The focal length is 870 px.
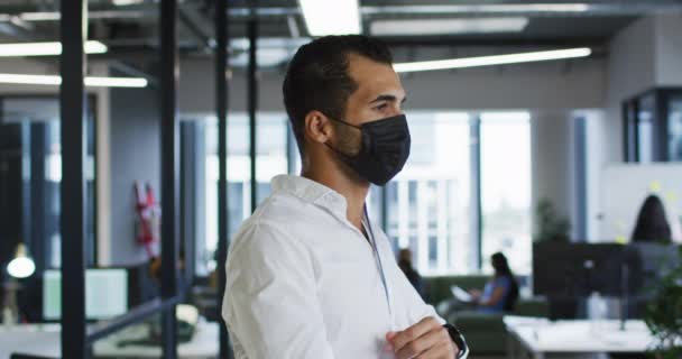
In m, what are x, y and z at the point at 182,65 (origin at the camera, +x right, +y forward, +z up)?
(-2.20, 12.04, 1.58)

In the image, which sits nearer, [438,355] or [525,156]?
[438,355]

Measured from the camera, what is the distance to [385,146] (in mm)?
1471

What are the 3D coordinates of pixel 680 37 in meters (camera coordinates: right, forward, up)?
(3.37, 8.63, 1.41)

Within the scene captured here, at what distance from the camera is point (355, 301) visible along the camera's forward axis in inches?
51.1

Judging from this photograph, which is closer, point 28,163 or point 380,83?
point 380,83

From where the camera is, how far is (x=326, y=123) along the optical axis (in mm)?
1422

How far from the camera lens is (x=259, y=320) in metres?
1.16

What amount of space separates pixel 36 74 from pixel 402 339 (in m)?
3.04

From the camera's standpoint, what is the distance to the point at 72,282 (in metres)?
3.09

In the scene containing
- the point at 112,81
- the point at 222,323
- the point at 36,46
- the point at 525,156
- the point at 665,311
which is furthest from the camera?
the point at 525,156

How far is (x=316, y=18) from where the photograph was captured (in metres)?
5.06

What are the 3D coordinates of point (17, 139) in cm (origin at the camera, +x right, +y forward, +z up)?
(-328, 880, 40)

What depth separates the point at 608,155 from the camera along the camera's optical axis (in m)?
10.9

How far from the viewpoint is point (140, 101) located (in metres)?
11.3

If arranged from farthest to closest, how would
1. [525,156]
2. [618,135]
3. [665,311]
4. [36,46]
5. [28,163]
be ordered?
[525,156] > [618,135] > [28,163] > [36,46] > [665,311]

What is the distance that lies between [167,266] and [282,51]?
519cm

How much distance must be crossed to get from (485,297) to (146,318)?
5881 millimetres

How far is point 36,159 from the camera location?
880 centimetres

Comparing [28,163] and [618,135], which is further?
[618,135]

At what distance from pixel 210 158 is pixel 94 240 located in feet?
14.6

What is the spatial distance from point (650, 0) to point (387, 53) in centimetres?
556

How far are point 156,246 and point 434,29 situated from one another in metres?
4.95
